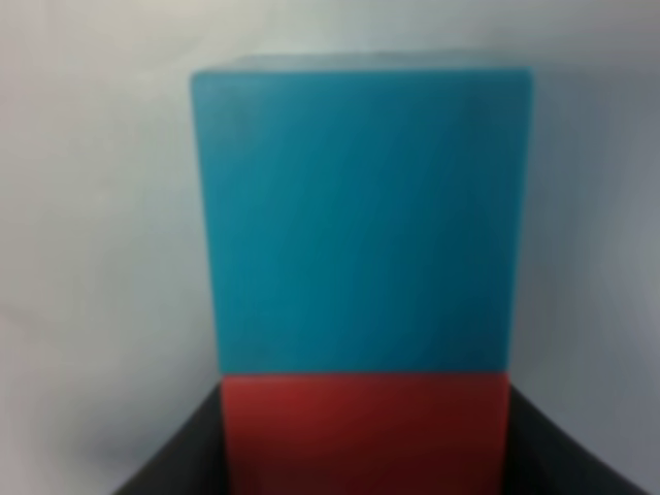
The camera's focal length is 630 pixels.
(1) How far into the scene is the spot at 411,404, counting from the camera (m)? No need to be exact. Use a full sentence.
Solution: The estimated depth of the spot at 411,404 from the camera is 0.10 meters.
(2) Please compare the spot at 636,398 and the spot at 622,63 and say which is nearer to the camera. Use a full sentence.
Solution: In this photo, of the spot at 636,398 and the spot at 622,63, the one closer to the camera is the spot at 622,63.
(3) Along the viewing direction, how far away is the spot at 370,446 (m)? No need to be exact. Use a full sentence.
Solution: The distance from the camera to the spot at 370,446 comes out to 0.10 meters.
